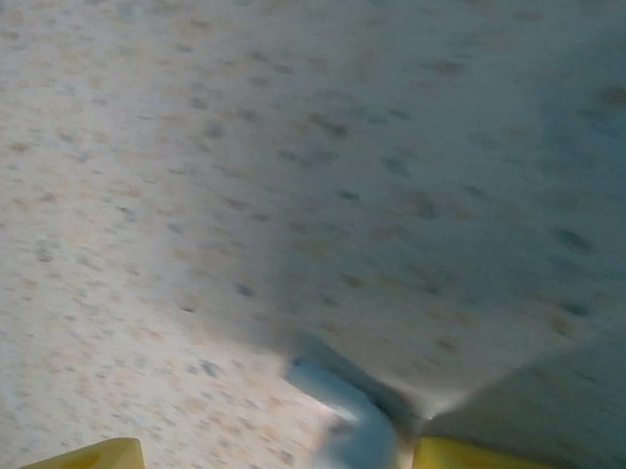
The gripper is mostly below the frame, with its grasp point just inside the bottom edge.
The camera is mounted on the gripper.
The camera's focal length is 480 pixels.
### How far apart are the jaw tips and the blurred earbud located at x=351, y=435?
approx. 16 mm

